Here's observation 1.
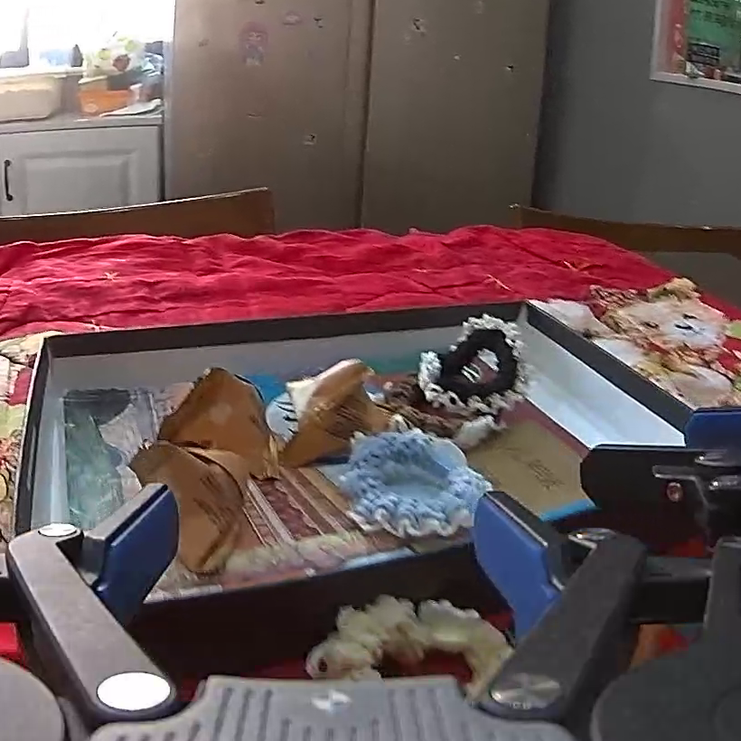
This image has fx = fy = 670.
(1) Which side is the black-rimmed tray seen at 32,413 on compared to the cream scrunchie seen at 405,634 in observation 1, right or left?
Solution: Left
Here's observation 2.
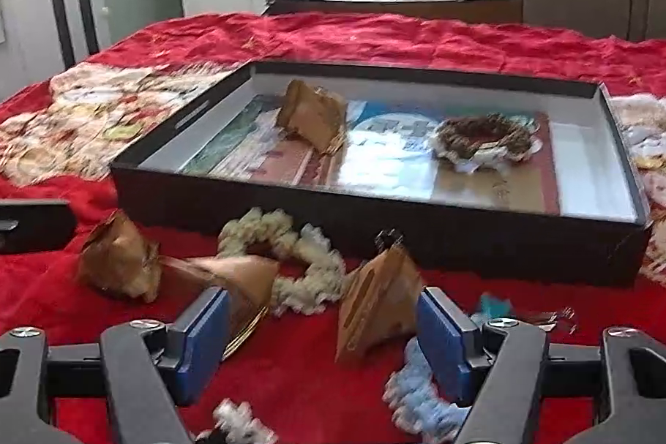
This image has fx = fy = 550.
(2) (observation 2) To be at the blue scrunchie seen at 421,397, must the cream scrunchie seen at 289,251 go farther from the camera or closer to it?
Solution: Closer
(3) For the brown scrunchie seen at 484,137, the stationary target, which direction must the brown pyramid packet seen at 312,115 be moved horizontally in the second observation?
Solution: Right
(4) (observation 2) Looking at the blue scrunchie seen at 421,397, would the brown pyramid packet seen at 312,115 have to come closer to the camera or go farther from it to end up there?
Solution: Closer
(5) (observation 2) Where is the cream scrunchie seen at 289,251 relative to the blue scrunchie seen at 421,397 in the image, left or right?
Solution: Left
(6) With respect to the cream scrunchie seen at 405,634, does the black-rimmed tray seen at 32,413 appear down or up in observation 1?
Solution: Up
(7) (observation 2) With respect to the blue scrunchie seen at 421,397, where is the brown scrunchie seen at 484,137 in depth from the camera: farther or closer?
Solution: Farther
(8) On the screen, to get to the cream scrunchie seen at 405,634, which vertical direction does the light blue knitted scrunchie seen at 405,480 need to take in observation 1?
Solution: Down
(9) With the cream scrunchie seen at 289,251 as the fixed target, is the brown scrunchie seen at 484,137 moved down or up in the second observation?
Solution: Down
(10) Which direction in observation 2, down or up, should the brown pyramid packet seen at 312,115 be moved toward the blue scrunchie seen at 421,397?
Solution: Down
